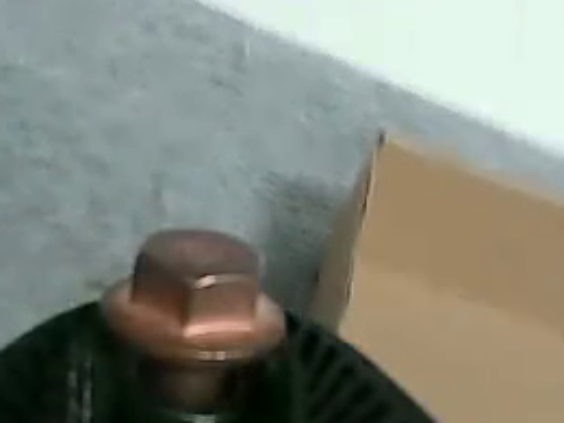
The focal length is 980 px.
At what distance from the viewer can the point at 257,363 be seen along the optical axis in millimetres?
121

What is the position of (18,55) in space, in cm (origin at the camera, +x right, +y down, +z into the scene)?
(-11.0, -6.5, 39.9)

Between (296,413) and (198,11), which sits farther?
(198,11)

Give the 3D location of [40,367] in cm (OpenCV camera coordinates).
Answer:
(-2.7, 1.8, 11.1)

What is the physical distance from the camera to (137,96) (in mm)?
405

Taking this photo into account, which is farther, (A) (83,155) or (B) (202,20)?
(B) (202,20)

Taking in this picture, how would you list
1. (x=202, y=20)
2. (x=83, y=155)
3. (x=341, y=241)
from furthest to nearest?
(x=202, y=20) → (x=83, y=155) → (x=341, y=241)

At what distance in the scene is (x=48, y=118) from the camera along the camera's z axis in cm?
37.1

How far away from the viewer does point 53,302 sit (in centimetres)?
29.8

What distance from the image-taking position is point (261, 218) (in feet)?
1.20

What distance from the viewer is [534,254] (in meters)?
0.35

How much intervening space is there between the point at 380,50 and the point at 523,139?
8.3 cm

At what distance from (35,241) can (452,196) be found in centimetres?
14.1

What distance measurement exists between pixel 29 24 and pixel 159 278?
0.33 meters

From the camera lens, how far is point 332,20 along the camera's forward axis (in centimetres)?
48.3

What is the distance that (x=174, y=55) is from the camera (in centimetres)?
44.1

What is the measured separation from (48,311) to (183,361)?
0.19 metres

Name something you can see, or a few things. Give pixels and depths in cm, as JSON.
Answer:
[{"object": "copper bolt", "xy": [194, 298], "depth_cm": 11.5}]
